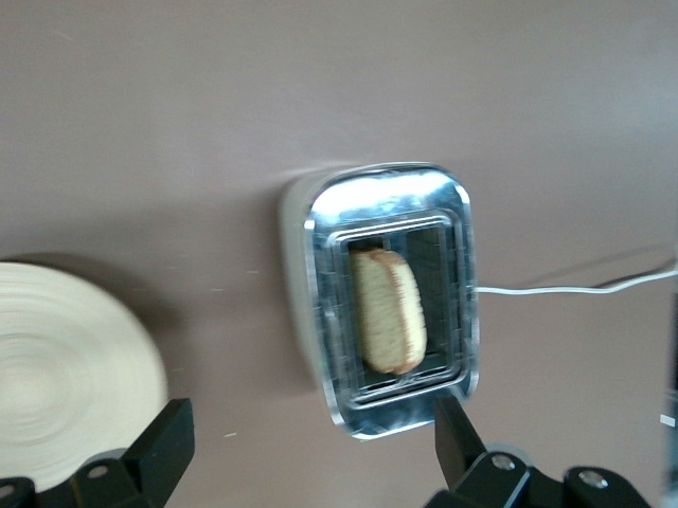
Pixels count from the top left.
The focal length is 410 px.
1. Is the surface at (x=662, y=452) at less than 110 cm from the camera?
Yes
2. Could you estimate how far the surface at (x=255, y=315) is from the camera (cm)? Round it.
It's 51 cm away.
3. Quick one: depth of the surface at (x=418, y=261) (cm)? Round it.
It's 40 cm away.
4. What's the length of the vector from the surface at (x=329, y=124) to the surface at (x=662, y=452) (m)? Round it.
Best guess: 0.84 m.
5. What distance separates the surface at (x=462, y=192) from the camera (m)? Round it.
The depth is 0.36 m.
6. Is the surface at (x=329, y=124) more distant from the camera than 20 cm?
Yes
